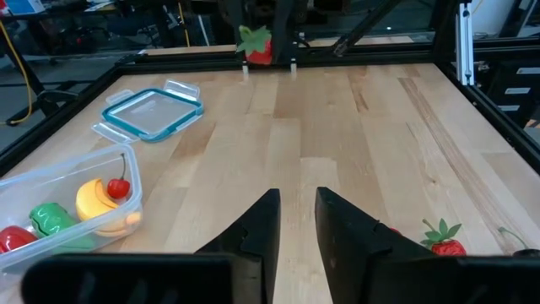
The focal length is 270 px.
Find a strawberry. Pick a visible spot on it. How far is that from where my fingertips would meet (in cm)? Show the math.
Where the fingertips would meet: at (297, 202), depth ≈ 11.0 cm
Strawberry: at (256, 45), depth ≈ 27.4 cm
Ahead = object depth - fingertip depth = 27.4 - 11.0 = 16.4 cm
Right of the fingertips ≈ -2.7 cm
Down from the fingertips ≈ -12.9 cm
Straight-line distance = √(ahead² + right² + down²) = √(16.4² + (-2.7)² + (-12.9)²) = 21.0 cm
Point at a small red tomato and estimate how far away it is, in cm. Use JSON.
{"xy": [15, 236], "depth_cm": 27.1}
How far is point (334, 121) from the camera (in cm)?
43.9
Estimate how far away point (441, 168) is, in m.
0.342
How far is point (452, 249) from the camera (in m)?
0.228
